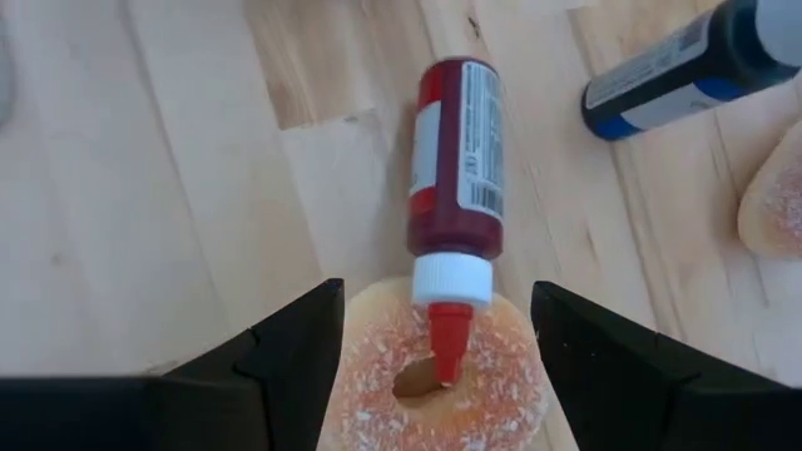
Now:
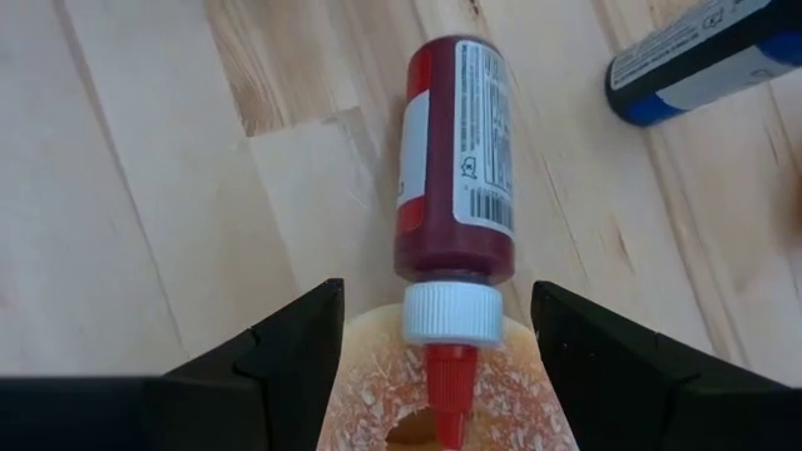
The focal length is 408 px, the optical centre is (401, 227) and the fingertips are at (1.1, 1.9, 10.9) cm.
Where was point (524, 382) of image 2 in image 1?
[505, 341]
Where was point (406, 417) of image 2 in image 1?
[410, 365]
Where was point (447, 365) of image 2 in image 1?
[448, 318]
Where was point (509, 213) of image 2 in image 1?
[500, 203]
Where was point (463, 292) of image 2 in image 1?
[462, 262]
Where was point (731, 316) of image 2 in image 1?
[675, 304]
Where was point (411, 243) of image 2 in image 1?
[421, 223]
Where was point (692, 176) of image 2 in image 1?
[649, 184]
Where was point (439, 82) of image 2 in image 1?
[448, 95]
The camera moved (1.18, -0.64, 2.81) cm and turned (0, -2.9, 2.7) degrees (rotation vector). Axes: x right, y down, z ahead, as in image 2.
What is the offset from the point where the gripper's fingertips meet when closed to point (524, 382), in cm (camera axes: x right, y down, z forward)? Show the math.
Same point in image 1: (505, 341)
Lens distortion: small
With the camera's turn undone = (505, 341) rotated by (0, 2.9, -2.7) degrees = (533, 337)
Disparity in y = 337 - 382 = -45 px
Pixels from centre = 337 - 227 = 110 px
Depth = (focal length * move down - pixels from centre * move ahead) / disparity = (408 * (-0.64) - 110 * 2.81) / (-45) = (-261.12 - 309.1) / (-45) = -570.22 / (-45) = 12.7 cm
Right of the camera = (x - centre x) * depth / focal length = (524 - 401) * 12.7 / 408 = 3.8 cm
Down from the camera = (y - centre y) * depth / focal length = (382 - 227) * 12.7 / 408 = 4.8 cm
From the fingertips = (right, down, depth) - fingertips = (3.8, 4.8, 12.7) - (1.1, 1.9, 10.9) = (2.7, 2.9, 1.8) cm
If I closed now, would that point be between the fingertips? no
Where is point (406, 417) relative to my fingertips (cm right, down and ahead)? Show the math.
Same point in image 1: (410, 365)
Lens distortion: small
With the camera's turn undone = (410, 365) rotated by (0, 2.9, -2.7) degrees = (437, 364)
Disparity in y = 364 - 417 = -53 px
Pixels from centre = 364 - 227 = 137 px
Depth = (focal length * move down - pixels from centre * move ahead) / disparity = (408 * (-0.64) - 137 * 2.81) / (-53) = (-261.12 - 384.97) / (-53) = -646.09 / (-53) = 12.2 cm
Right of the camera = (x - centre x) * depth / focal length = (406 - 401) * 12.2 / 408 = 0.1 cm
Down from the camera = (y - centre y) * depth / focal length = (417 - 227) * 12.2 / 408 = 5.7 cm
From the fingertips = (right, down, depth) - fingertips = (0.1, 5.7, 12.2) - (1.1, 1.9, 10.9) = (-1.0, 3.8, 1.3) cm
If I closed now, would that point be between the fingertips? no
